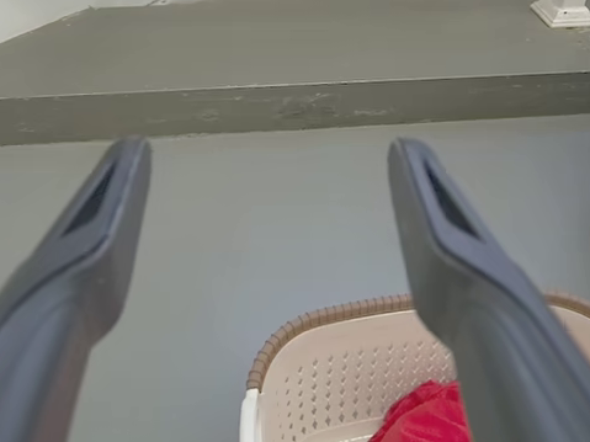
proximity winner the surface at (8,74) vs the surface at (384,19):
the surface at (8,74)
range to the surface at (62,277):
8.1cm
depth to the surface at (260,49):
83.6cm
which nearer the surface at (173,83) or the surface at (373,366):
the surface at (373,366)
the surface at (386,261) z-depth:
67.9cm
distance between the surface at (8,74) and the surface at (386,261):
54.8cm
